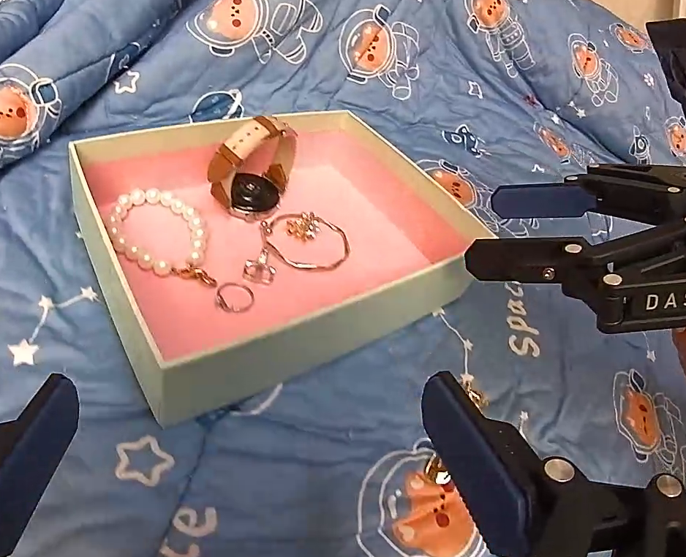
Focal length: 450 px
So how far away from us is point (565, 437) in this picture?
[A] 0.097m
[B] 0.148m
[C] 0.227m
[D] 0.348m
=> C
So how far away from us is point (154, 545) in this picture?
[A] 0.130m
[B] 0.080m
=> A
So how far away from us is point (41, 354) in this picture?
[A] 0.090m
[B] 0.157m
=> B
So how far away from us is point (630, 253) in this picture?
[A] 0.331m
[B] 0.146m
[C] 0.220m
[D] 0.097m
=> B
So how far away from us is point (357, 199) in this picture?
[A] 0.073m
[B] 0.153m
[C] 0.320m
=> C
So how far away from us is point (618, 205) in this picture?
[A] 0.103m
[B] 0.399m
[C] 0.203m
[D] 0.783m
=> C
